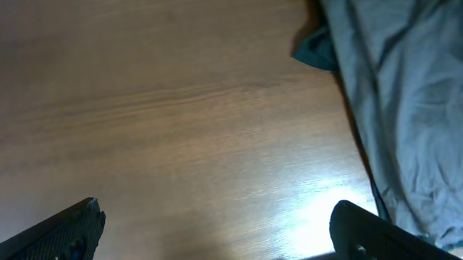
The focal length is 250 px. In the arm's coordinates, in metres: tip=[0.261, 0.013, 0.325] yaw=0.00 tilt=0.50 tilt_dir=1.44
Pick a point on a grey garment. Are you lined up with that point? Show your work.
Grey garment: at (395, 22)
Where the gripper would land: (202, 153)
Error right in the picture ≈ 0.296 m
Error up in the picture ≈ 0.207 m
Picture right, in the arm's axes = (cos(yaw), sin(yaw)) = (cos(0.00), sin(0.00)) = (1.000, 0.000)
Picture up, in the arm's axes = (-sin(yaw), cos(yaw)) = (0.000, 1.000)
Move = error right × picture right + error up × picture up = 0.296 × (1.000, 0.000) + 0.207 × (0.000, 1.000) = (0.296, 0.207) m
Goal = tip + move = (0.261, 0.013) + (0.296, 0.207) = (0.557, 0.220) m
Length of the move = √(0.296² + 0.207²) = 0.361 m
Lined up (within 0.02 m)? 0.361 ≥ 0.02, so no
